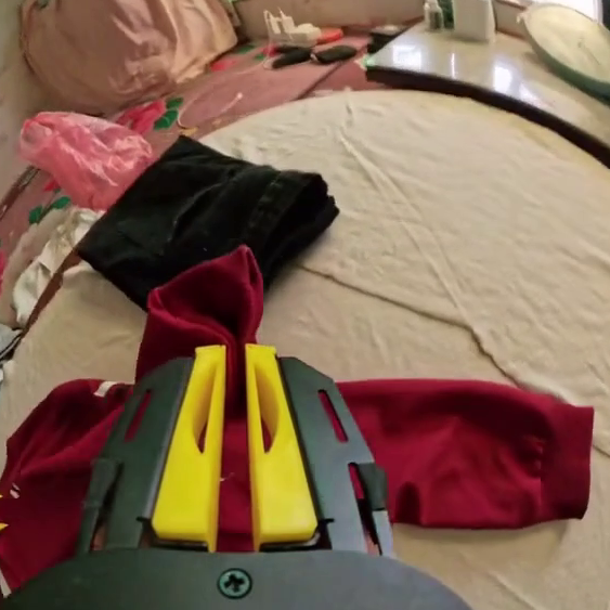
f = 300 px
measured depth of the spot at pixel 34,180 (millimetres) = 1116
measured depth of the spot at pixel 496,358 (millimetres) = 264
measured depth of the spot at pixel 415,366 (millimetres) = 274
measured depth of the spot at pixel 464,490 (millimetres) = 206
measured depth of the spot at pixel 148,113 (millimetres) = 980
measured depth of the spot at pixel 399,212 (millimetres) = 363
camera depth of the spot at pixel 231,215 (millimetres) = 317
